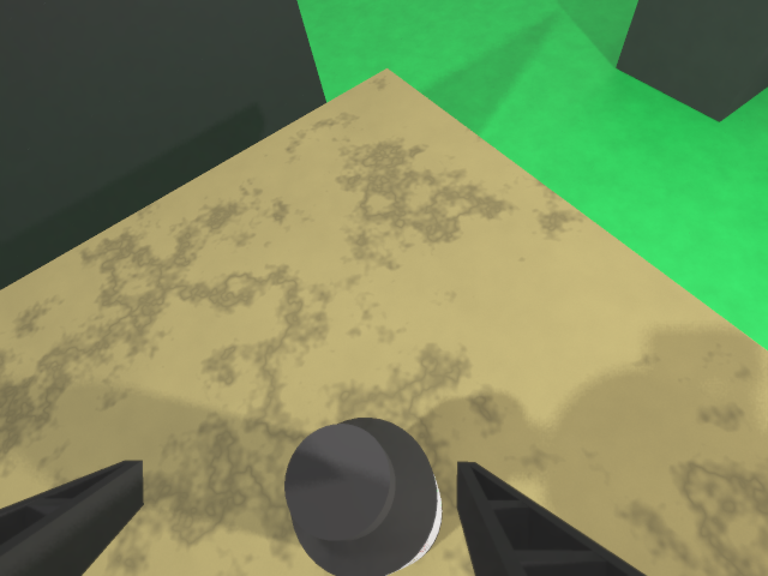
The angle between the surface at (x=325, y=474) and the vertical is 90°.
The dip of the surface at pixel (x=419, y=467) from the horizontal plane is 62°.
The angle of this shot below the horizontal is 59°.
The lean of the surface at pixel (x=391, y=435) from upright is 28°.
